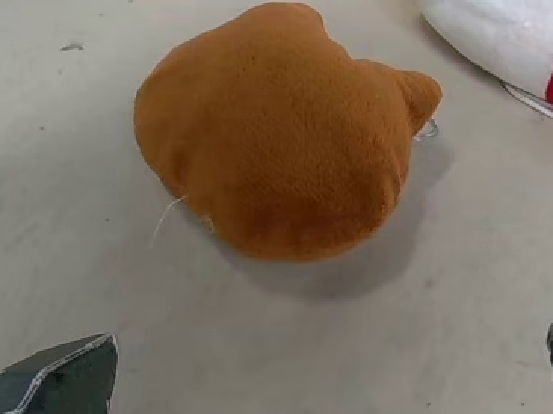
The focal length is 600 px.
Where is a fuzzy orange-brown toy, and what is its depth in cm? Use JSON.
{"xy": [280, 135], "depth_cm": 15.9}
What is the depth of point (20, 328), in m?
0.164
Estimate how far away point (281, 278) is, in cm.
17.8
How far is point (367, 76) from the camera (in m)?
0.168
